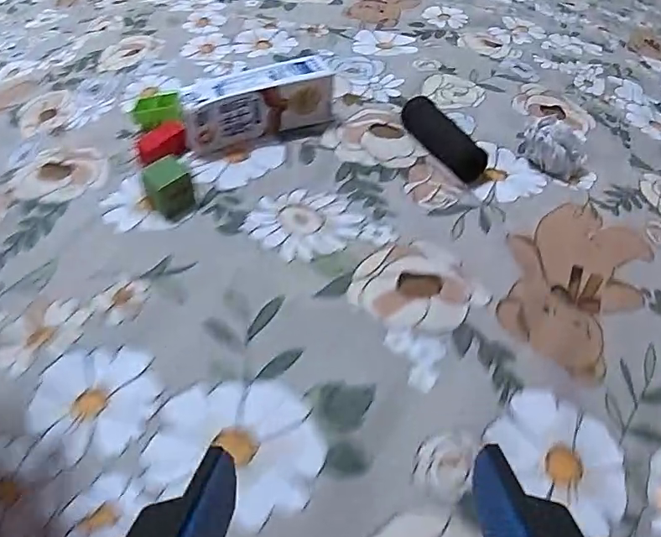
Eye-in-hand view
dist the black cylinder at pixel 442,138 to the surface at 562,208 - 10.6 centimeters.
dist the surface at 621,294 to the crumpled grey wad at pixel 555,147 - 14.9 centimeters.
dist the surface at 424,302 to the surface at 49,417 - 21.1 centimeters.
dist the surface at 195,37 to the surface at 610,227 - 49.0 centimeters.
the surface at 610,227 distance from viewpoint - 34.2 centimeters.
